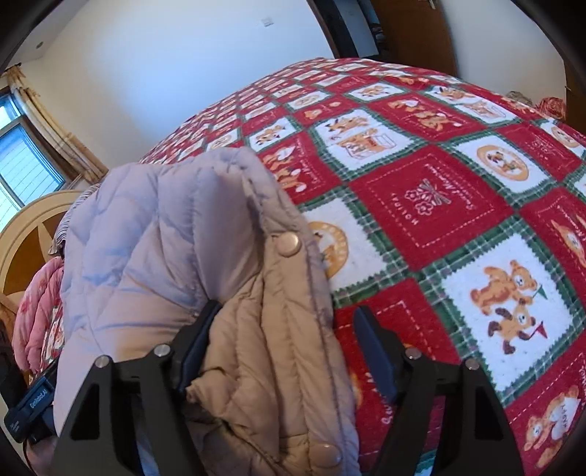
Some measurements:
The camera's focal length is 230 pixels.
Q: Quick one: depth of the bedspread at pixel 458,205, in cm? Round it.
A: 12 centimeters.
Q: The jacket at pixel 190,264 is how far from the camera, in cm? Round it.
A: 12 centimeters.
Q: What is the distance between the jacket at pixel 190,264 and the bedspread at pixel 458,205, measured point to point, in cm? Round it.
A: 18 centimeters.
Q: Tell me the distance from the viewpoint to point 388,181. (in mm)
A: 161 millimeters.
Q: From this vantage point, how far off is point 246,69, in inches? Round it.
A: 60 inches.
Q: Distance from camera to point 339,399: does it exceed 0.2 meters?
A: No.
